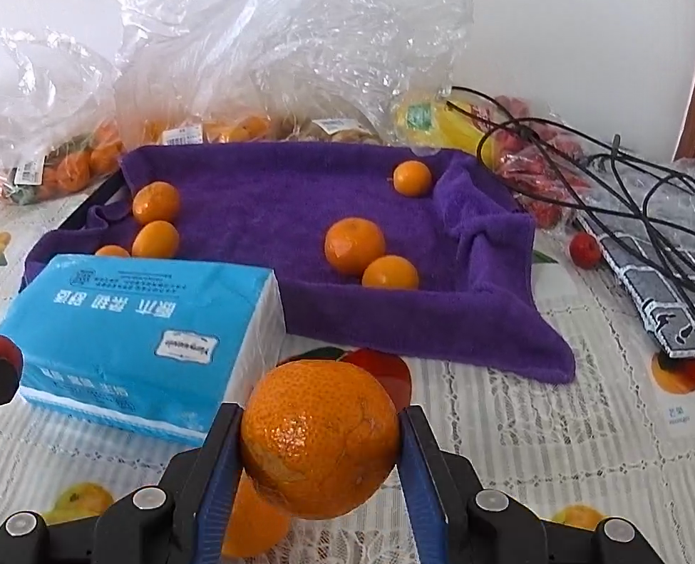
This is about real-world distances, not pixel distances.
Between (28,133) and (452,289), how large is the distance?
0.425 metres

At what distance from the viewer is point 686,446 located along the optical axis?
0.625ft

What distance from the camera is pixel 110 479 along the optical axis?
0.609 feet

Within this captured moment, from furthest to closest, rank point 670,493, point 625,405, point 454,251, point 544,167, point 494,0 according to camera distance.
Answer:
1. point 494,0
2. point 544,167
3. point 454,251
4. point 625,405
5. point 670,493

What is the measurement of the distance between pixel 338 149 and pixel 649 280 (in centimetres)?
29.3

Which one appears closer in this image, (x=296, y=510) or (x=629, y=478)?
(x=296, y=510)

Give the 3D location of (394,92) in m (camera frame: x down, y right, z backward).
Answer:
(-0.142, 0.036, -0.305)

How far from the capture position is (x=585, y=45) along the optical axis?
424mm

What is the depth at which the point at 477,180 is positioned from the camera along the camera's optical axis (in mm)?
350

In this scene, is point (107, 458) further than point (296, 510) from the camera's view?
Yes

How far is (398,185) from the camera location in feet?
1.251

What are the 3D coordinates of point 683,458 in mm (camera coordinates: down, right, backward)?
(99, 200, -185)

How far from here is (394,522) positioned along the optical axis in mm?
177

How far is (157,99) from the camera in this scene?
1.277ft

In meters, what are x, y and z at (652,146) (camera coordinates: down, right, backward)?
(-0.199, 0.439, -0.496)

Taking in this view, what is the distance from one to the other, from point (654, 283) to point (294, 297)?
0.868 feet

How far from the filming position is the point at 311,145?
1.319ft

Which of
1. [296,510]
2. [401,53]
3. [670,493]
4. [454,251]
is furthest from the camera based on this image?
[454,251]

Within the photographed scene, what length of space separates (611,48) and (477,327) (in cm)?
45.2

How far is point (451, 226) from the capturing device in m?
0.327

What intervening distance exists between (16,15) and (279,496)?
0.679m

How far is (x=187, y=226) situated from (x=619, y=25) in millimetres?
550

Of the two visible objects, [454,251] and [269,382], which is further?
[454,251]
